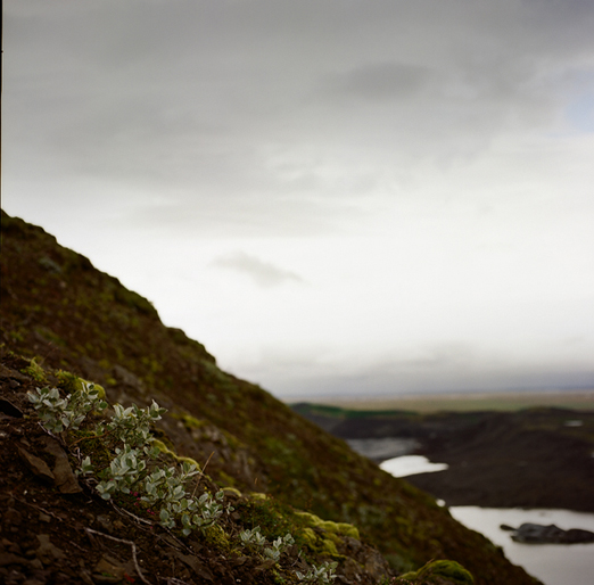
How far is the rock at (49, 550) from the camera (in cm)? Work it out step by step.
Edge pixels: (38, 534), (60, 559)
Actual size: about 27.5 cm
Apparent size = sqrt((60 - 38)^2 + (559 - 534)^2) = 33 px
Focal length: about 460 px
Depth = focal length * actual size / apparent size = 460 * 27.5 / 33 = 383.3 cm
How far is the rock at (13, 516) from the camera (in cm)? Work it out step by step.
Edge pixels: (4, 513), (21, 519)
Actual size: about 15.2 cm
Apparent size = sqrt((21 - 4)^2 + (519 - 513)^2) = 18 px
Depth = focal length * actual size / apparent size = 460 * 15.2 / 18 = 388.4 cm
